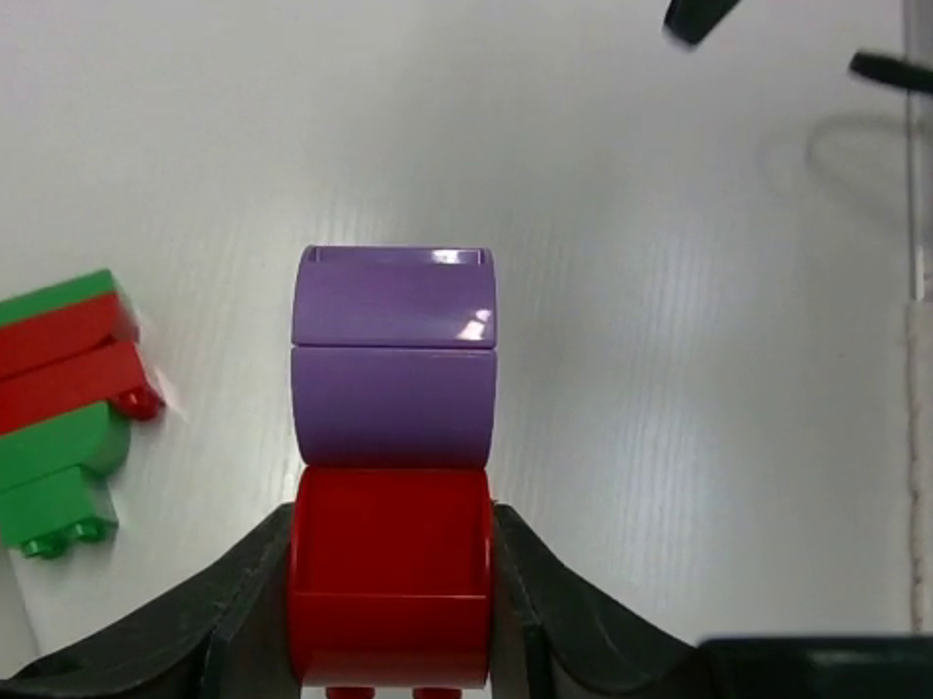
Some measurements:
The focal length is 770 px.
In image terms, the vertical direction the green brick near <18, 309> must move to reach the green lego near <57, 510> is down.
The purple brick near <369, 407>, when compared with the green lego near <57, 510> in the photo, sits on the right.
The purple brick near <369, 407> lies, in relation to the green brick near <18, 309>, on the right side of it in the image.
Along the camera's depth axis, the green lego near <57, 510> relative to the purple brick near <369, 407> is farther.
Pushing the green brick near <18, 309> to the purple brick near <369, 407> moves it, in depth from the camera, closer
